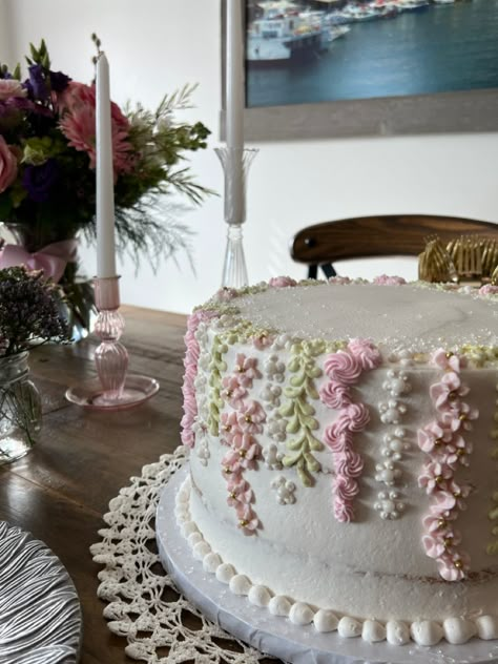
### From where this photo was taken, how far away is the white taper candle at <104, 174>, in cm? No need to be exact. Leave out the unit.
88

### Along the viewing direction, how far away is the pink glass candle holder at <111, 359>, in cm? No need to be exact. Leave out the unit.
91

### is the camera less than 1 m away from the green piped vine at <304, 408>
yes

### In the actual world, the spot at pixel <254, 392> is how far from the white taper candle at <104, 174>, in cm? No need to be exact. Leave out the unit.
33

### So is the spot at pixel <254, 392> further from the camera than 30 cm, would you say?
yes

